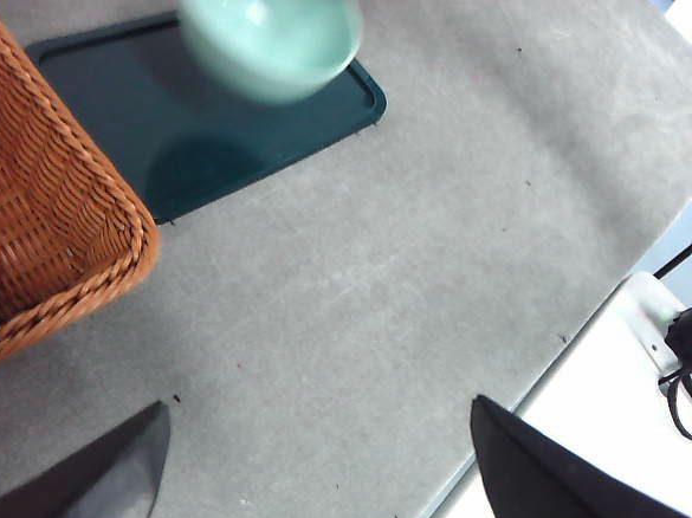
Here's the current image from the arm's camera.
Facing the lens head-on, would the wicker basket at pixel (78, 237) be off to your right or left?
right

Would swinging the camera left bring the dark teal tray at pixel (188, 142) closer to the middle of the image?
yes

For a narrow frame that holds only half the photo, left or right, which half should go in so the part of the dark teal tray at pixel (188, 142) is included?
left

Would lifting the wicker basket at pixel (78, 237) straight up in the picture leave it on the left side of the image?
yes

